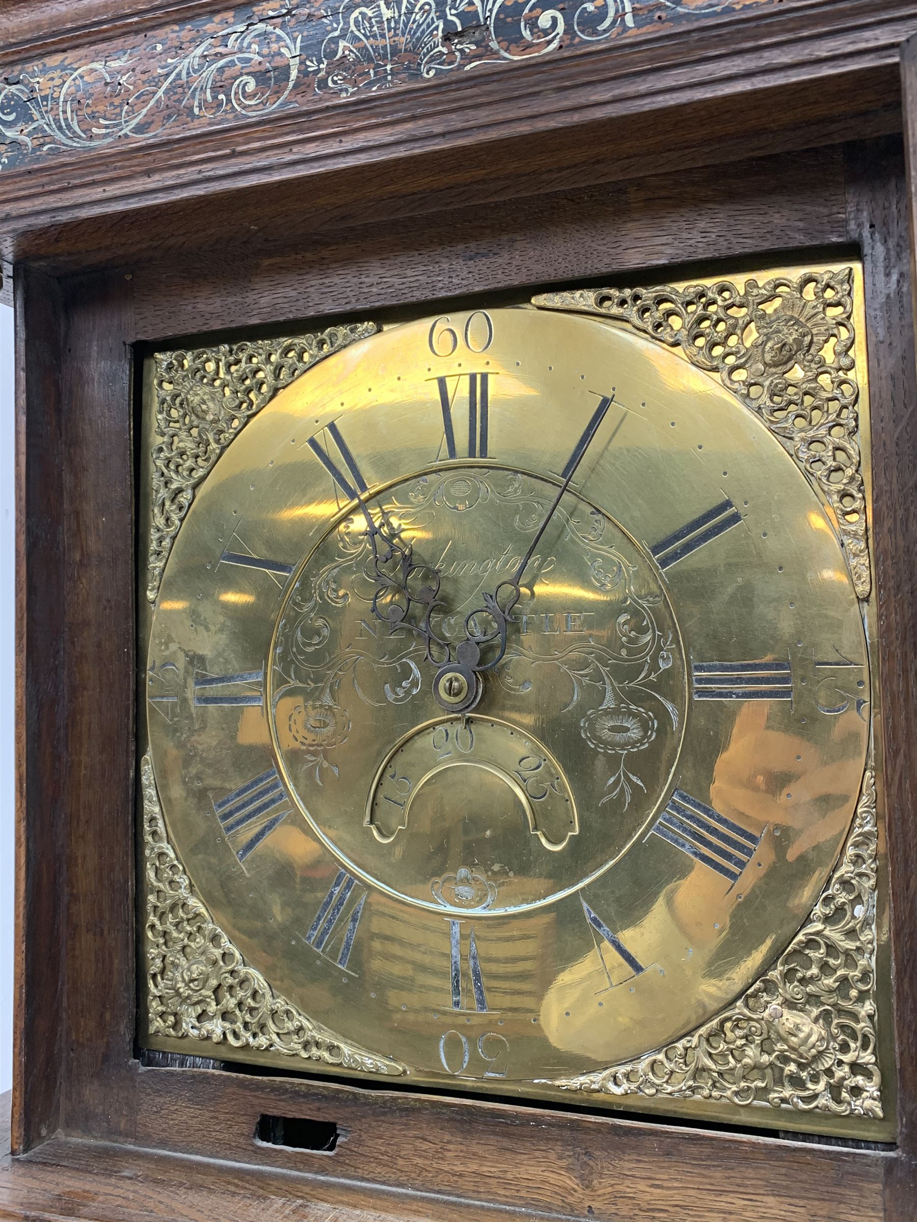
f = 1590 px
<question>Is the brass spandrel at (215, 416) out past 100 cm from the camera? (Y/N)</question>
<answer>N</answer>
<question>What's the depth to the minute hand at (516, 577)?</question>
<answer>57.3 cm</answer>
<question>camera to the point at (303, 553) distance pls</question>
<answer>60.4 cm</answer>
